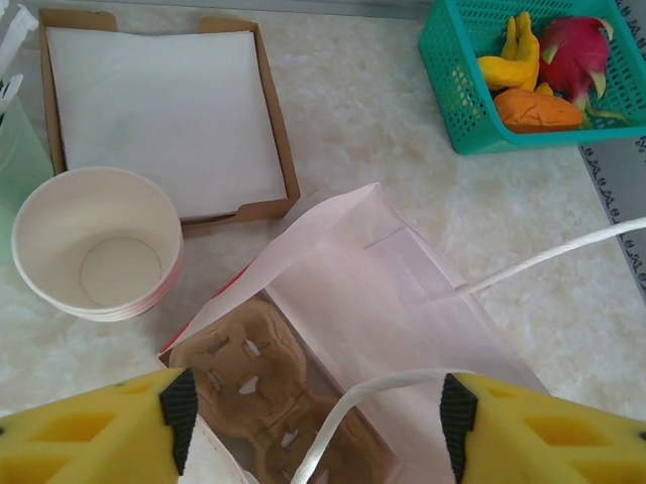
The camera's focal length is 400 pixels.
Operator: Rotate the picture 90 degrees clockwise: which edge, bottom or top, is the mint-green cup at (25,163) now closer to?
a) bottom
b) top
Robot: b
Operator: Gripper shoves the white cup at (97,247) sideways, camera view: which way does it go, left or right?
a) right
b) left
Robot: b
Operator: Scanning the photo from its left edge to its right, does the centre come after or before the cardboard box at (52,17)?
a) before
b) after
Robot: b
